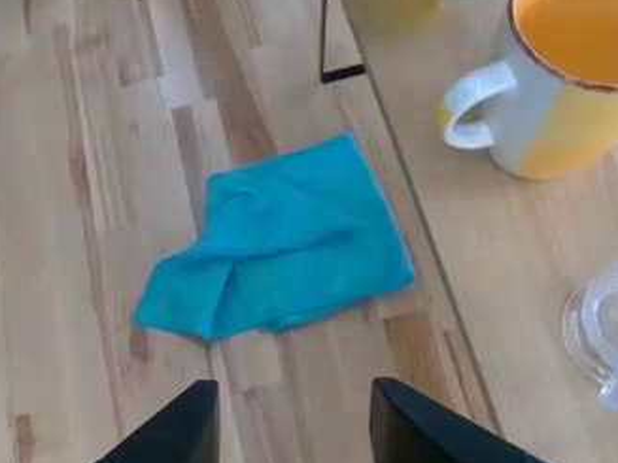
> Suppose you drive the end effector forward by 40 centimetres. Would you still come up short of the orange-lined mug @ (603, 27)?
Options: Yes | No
No
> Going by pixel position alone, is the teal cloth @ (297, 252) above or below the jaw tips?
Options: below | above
above
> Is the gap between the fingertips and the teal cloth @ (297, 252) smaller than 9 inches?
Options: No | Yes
No
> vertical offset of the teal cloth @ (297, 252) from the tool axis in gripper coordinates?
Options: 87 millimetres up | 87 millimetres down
87 millimetres down
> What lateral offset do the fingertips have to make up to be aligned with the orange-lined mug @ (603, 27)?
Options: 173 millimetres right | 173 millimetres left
173 millimetres right
